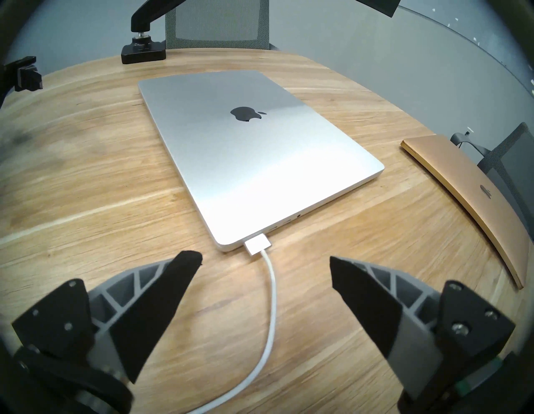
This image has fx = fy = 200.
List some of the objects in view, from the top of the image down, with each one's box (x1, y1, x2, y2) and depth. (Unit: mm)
1. gray mesh chair: [165, 0, 269, 49], 804 mm
2. silver laptop: [139, 71, 384, 251], 204 mm
3. white charging cable: [188, 234, 277, 414], 150 mm

